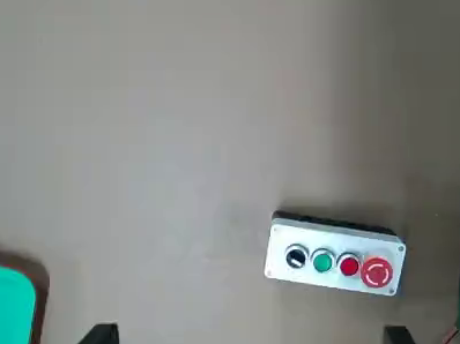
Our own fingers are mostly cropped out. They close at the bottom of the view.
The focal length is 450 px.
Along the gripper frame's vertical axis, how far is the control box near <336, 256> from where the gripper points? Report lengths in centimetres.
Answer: 9 down
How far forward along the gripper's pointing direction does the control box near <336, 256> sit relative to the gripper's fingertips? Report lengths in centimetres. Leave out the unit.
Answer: 39
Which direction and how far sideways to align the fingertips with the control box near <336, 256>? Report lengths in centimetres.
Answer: 7 right
